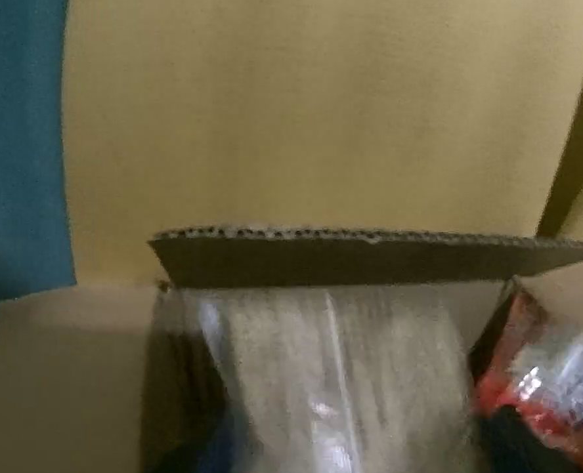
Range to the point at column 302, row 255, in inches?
7.3 inches
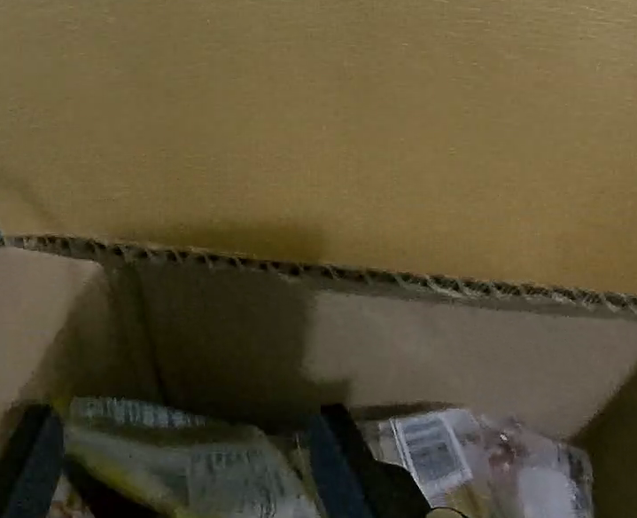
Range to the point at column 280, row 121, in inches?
7.1 inches
